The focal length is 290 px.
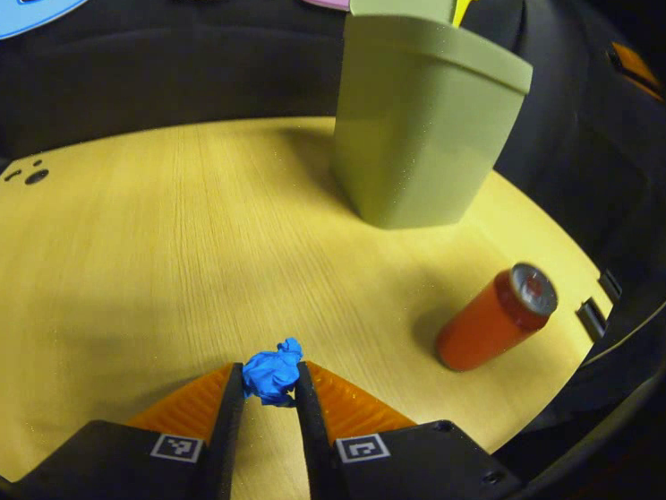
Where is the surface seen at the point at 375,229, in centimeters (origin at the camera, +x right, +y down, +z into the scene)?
(5.4, -2.8, 35.6)

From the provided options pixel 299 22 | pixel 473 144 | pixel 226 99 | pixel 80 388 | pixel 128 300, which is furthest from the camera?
pixel 226 99

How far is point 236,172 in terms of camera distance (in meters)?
0.391

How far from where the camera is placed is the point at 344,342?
0.781ft

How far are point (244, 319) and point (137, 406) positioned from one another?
126 millimetres

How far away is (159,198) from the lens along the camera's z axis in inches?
12.55

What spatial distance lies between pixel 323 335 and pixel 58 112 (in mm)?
597

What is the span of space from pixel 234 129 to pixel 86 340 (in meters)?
0.495

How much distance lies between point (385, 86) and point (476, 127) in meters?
0.109

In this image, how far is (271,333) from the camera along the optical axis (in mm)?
229

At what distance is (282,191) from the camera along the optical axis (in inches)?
14.89

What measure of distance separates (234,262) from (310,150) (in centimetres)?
30.4

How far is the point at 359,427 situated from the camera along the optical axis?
0.081 m

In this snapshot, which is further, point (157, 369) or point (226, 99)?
point (226, 99)

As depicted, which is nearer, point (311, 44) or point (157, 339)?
point (157, 339)

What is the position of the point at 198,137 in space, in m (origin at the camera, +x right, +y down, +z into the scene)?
(-0.243, -0.242, 0.456)

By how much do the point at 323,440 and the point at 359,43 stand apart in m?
0.386

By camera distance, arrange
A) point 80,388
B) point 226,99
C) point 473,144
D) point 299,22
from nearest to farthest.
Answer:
point 80,388, point 473,144, point 299,22, point 226,99

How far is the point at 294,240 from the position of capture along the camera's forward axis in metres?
0.314

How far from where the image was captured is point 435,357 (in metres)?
0.244

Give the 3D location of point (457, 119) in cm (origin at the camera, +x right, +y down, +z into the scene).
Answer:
(13.3, -14.1, 24.1)

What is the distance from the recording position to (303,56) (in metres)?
0.431

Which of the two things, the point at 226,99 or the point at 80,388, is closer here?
the point at 80,388
